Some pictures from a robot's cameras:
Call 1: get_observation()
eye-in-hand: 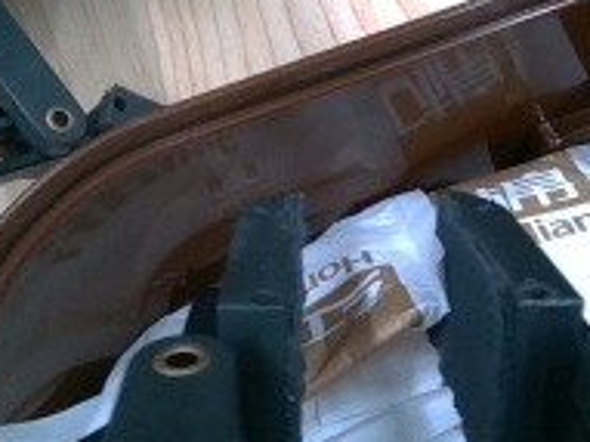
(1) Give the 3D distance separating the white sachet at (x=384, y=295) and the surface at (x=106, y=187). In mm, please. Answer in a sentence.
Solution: I'd say 43 mm.
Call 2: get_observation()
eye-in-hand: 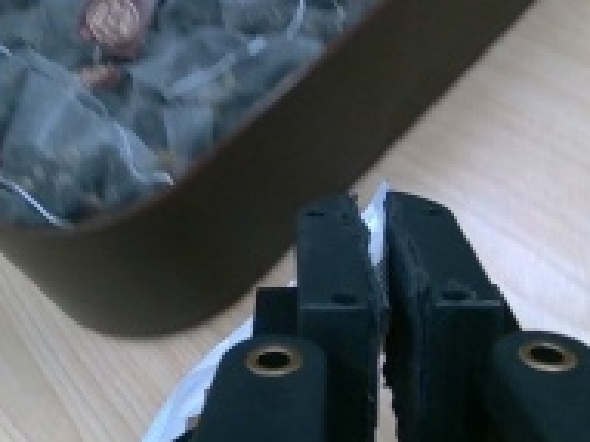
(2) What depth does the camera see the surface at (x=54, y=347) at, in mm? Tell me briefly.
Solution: About 211 mm from the camera.
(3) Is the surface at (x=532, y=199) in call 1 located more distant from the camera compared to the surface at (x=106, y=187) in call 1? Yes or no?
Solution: yes
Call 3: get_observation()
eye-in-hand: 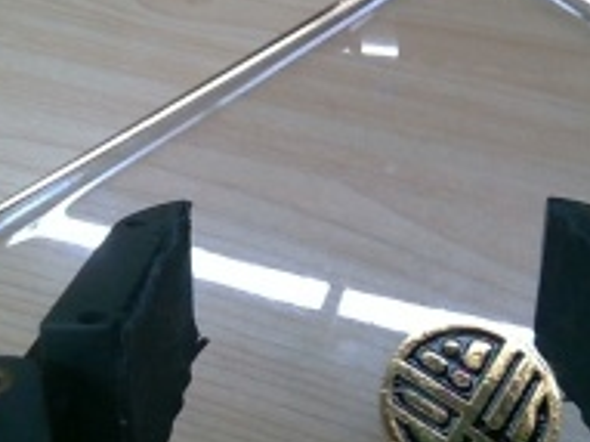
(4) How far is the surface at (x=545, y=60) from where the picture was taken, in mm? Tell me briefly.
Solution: Approximately 204 mm.
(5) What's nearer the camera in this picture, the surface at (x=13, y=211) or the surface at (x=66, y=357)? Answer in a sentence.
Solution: The surface at (x=66, y=357) is nearer the lens.
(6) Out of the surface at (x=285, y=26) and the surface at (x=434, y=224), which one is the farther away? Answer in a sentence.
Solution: That's the surface at (x=285, y=26).
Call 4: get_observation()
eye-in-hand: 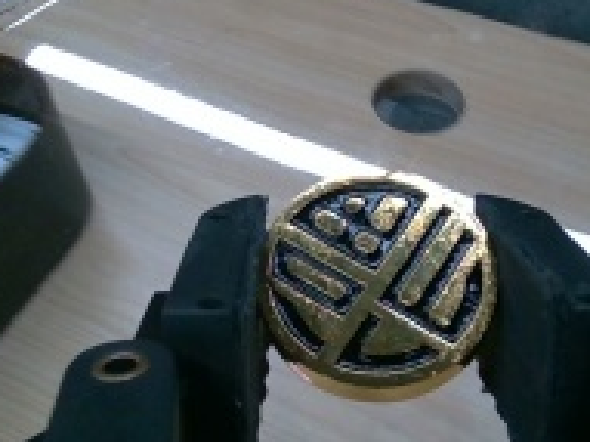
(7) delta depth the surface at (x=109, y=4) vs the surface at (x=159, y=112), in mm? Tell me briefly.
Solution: 62 mm behind.
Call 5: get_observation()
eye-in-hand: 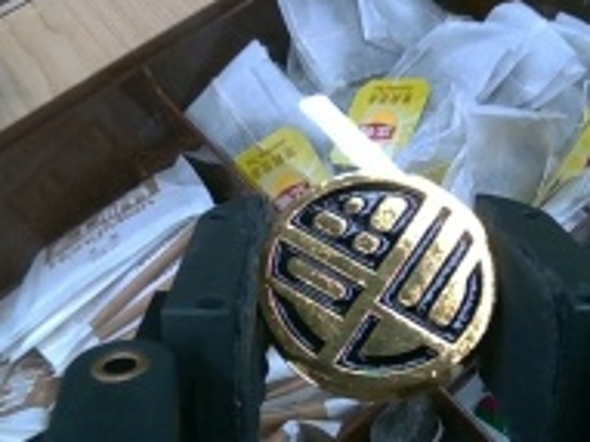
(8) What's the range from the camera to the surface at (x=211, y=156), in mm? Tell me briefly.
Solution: 208 mm or so.
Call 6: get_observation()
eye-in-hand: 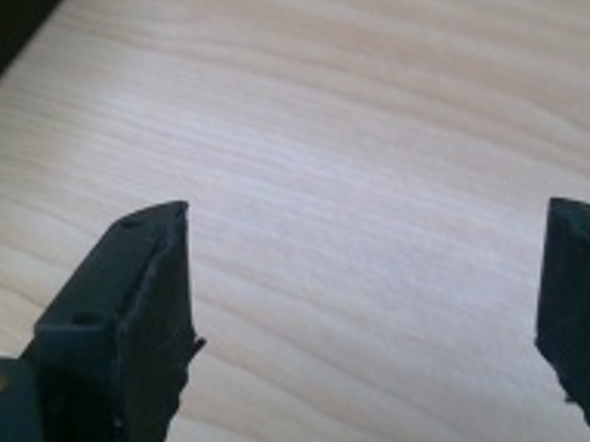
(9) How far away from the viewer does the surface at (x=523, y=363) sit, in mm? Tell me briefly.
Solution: 184 mm.
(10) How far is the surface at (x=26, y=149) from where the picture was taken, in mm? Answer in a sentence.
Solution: The camera is 241 mm from the surface at (x=26, y=149).
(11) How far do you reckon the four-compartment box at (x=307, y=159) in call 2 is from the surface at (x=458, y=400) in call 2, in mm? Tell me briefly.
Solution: Straight line: 120 mm.
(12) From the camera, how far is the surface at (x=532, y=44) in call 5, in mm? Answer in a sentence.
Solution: The surface at (x=532, y=44) in call 5 sits about 203 mm away.
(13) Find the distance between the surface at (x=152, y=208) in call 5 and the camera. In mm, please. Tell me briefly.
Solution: Somewhere near 205 mm.
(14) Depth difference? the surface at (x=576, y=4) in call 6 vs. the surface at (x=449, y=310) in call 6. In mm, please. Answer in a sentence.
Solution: It's 51 mm deeper.
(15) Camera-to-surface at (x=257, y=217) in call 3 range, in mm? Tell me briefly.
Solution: 186 mm or so.
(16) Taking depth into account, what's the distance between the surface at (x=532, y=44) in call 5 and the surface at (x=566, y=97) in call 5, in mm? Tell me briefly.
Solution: roughly 19 mm
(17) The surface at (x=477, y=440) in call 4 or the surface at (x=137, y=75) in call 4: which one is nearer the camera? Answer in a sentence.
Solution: The surface at (x=477, y=440) in call 4 is closer to the camera.
